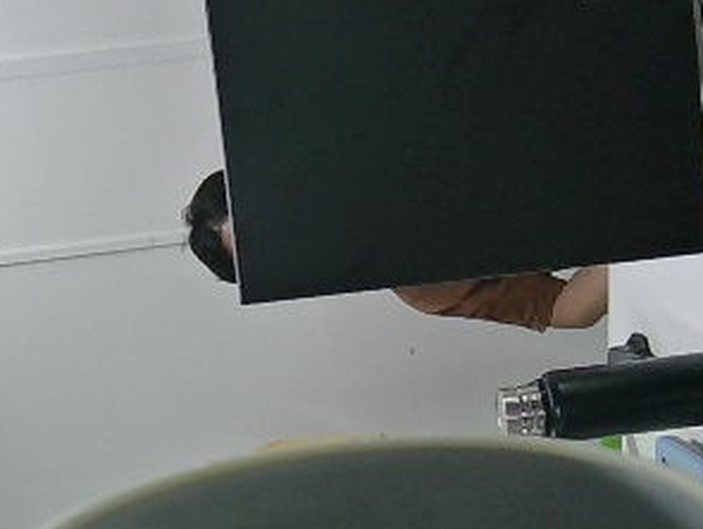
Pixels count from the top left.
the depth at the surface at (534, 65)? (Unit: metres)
0.737

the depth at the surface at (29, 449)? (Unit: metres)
2.693

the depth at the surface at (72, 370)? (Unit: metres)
2.656

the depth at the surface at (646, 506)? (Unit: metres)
0.141

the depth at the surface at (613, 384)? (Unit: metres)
1.046

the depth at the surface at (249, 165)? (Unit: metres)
0.717

